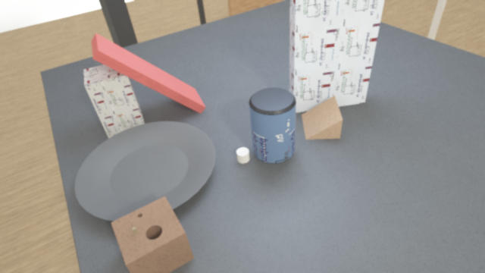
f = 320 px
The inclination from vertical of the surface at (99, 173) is 70°.
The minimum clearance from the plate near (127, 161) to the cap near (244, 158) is 4 cm.
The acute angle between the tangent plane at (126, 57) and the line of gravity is 43°.
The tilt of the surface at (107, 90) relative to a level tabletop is 90°.
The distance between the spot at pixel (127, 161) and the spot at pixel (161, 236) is 23 cm.
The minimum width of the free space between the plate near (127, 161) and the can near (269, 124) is 7 cm.
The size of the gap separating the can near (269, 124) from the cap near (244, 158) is 1 cm.
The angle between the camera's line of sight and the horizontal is 40°.
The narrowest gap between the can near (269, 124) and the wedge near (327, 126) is 3 cm.
